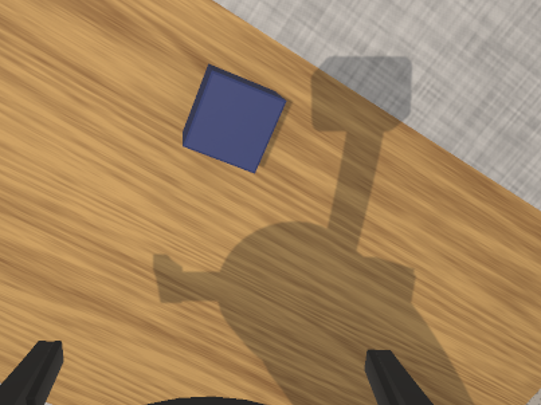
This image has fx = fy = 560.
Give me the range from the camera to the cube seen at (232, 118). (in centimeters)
23.9
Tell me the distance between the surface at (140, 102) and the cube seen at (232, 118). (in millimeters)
53
